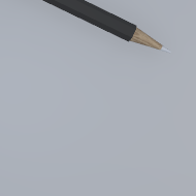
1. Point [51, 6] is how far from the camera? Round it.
0.26 metres
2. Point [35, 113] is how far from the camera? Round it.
0.26 metres
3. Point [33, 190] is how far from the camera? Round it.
0.27 metres
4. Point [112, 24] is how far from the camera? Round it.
0.25 metres
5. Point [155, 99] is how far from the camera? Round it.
0.27 metres
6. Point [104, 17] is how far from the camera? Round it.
0.25 metres
